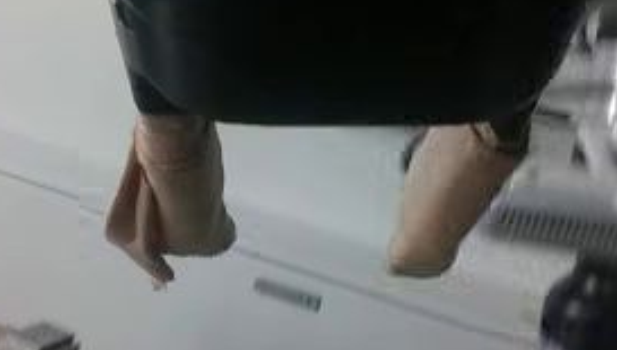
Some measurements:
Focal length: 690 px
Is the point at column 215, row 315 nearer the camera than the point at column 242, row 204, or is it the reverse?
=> point at column 215, row 315
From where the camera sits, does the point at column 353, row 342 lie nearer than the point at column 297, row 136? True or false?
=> True.
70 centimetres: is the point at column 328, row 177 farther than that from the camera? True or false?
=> True.
